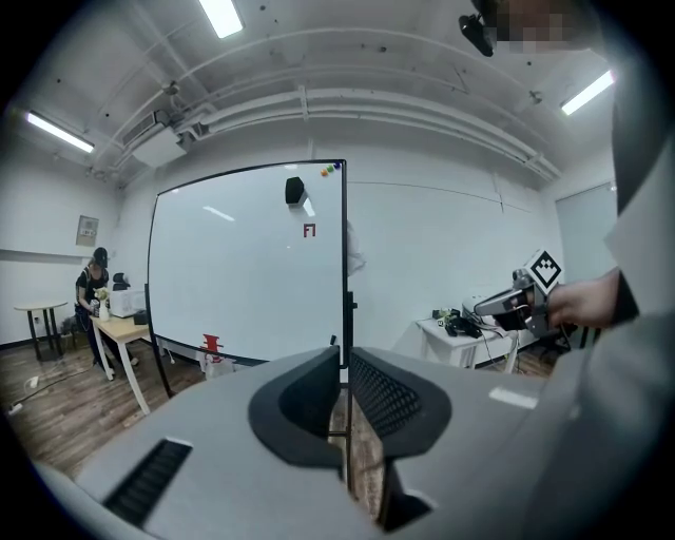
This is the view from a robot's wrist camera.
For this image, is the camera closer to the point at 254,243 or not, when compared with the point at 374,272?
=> yes
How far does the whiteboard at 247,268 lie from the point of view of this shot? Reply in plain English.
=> 0.62 meters.
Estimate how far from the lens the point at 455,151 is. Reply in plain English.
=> 1.54 meters.
